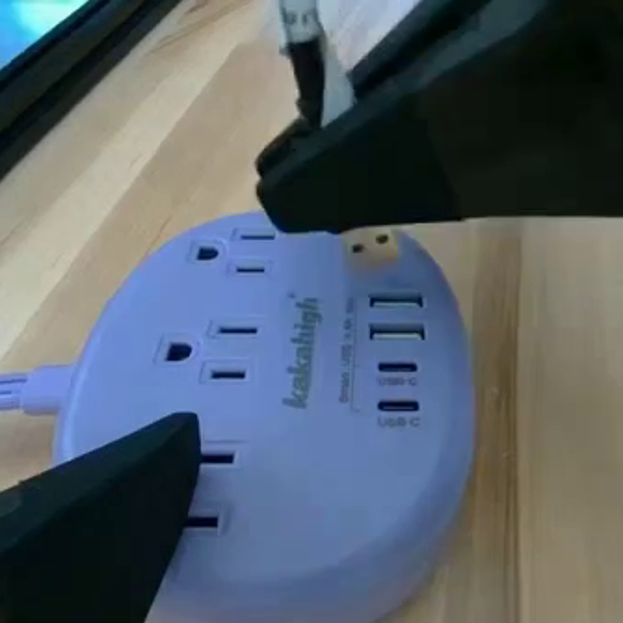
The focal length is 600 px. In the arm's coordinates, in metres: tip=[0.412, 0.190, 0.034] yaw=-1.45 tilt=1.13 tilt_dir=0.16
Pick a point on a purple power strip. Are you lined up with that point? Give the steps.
Purple power strip: pixel (268, 447)
Spot straight below the gripper: (428, 456)
Gap right in the image ≈ -0.029 m
Gap up in the image ≈ 0.002 m
Image right, in the arm's axes = (cos(yaw), sin(yaw)) = (cos(-1.45), sin(-1.45)) = (0.121, -0.993)
Image up, in the arm's axes = (-sin(yaw), cos(yaw)) = (0.993, 0.121)
Move = gap right * image right + gap up * image up = -0.029 * (0.121, -0.993) + 0.002 * (0.993, 0.121) = (-0.002, 0.029) m
Goal = tip + move = (0.412, 0.190) + (-0.002, 0.029) = (0.410, 0.219) m
Length of the move = sqrt((-0.002)^2 + 0.029^2) = 0.029 m
Lined up (within 0.02 m)? 0.029 >= 0.02, so no
